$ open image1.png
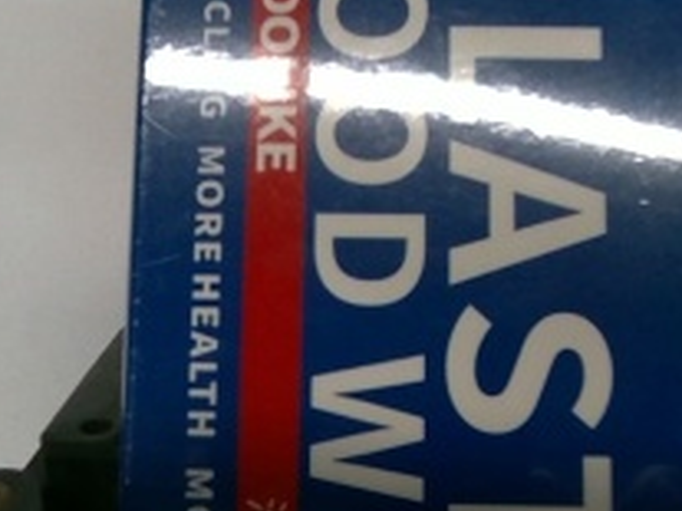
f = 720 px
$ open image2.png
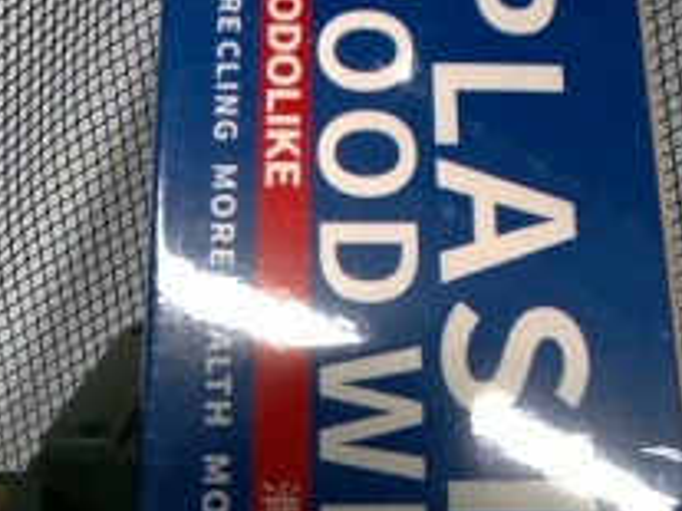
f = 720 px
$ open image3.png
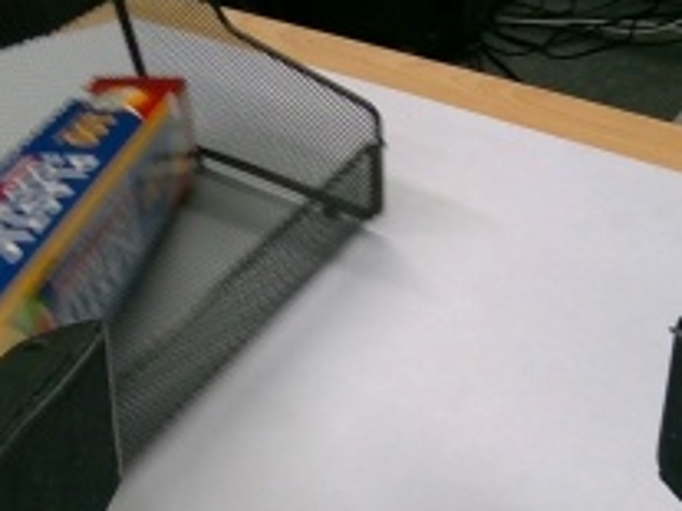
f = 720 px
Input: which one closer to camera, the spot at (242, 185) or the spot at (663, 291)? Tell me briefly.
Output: Closer: the spot at (663, 291)
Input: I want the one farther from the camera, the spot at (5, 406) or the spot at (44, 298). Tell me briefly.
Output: The spot at (44, 298), I'd say.
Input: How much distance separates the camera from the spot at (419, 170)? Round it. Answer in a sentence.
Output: It's 43 centimetres away.
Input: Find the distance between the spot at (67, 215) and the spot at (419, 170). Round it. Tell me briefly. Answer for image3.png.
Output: Looks like 22 centimetres.
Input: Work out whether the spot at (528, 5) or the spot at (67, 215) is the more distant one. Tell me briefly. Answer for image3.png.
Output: The spot at (528, 5), I'd say.
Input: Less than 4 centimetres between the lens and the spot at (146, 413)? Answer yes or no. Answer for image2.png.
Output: no
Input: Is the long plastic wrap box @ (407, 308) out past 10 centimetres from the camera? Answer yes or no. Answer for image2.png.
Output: no
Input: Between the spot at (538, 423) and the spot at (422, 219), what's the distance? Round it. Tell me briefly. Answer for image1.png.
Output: Approximately 2 centimetres.
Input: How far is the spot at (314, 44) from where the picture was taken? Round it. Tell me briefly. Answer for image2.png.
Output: Around 8 centimetres.
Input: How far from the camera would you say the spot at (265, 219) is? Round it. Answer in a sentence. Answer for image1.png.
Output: It's about 6 centimetres away.
